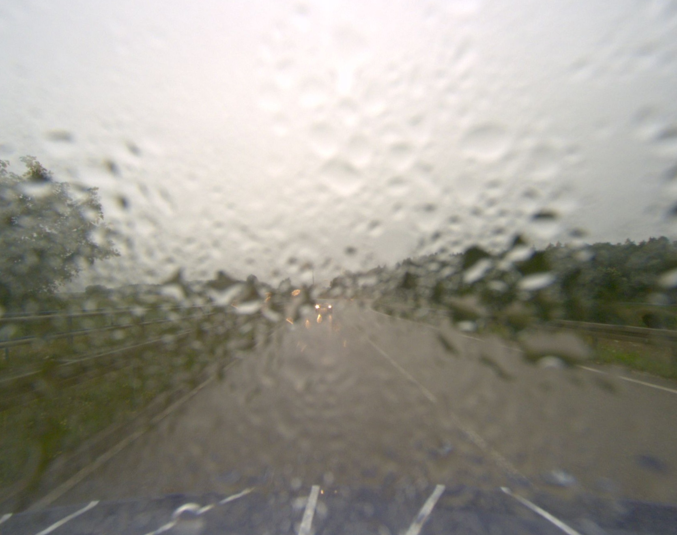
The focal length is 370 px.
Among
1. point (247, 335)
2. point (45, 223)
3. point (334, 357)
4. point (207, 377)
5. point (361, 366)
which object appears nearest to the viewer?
point (207, 377)

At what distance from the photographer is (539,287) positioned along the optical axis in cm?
2121

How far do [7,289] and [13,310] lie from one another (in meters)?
0.64

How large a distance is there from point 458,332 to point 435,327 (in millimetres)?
2605

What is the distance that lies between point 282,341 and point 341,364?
5500mm

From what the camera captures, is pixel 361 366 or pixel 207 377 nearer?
pixel 207 377

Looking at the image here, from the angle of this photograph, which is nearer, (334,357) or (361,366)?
(361,366)

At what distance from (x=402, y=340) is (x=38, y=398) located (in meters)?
10.9

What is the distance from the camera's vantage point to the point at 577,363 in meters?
8.26

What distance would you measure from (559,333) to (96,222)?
46.4 feet

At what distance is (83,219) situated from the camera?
11804 millimetres

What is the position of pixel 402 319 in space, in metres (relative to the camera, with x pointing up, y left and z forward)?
(-3.51, -4.22, 24.33)

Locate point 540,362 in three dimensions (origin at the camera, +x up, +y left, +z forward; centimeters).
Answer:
(-219, -461, 854)

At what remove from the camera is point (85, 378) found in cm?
441

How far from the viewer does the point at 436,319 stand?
2226cm

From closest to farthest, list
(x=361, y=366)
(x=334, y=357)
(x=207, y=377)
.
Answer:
(x=207, y=377), (x=361, y=366), (x=334, y=357)

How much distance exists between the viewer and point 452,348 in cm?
1108

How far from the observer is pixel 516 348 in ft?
36.2

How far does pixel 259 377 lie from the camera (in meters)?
7.52

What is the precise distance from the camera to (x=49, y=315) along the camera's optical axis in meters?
10.7

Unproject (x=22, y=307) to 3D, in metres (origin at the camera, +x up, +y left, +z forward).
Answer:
(-1.16, 9.07, 10.05)

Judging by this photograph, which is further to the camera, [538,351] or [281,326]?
[281,326]

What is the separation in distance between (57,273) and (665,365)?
1673 centimetres
